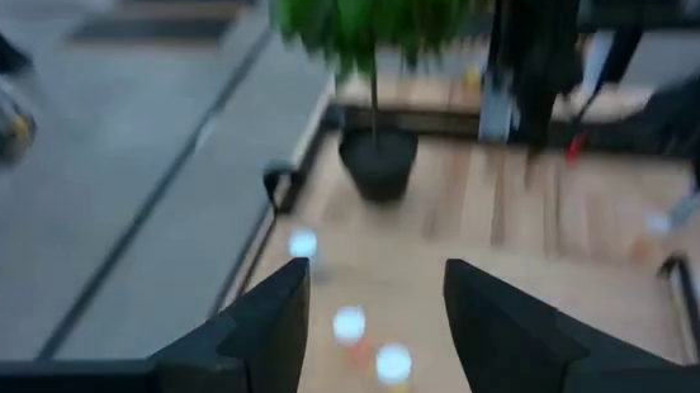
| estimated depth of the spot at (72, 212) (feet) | 6.6 |
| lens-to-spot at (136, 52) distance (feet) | 9.7 |
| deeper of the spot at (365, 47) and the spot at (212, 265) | spot at (212, 265) |
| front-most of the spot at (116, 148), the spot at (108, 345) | spot at (108, 345) |
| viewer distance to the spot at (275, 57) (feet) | 8.7 |
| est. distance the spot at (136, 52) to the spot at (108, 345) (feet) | 7.4 |
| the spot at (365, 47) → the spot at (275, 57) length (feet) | 8.0 |
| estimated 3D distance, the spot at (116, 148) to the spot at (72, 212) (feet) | 1.5 |
